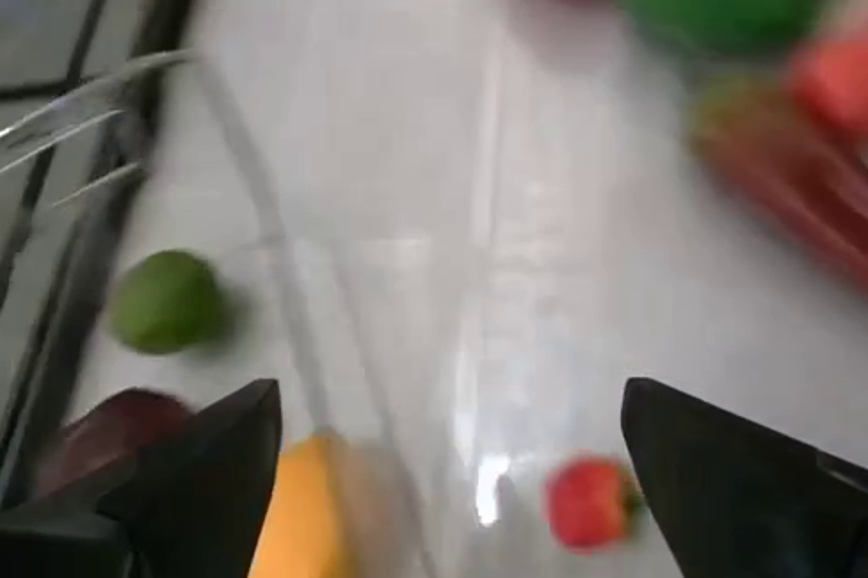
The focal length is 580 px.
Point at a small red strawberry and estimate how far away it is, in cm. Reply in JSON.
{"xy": [589, 504], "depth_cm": 18.5}
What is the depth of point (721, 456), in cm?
7.8
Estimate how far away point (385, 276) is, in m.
0.269
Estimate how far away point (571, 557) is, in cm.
20.8
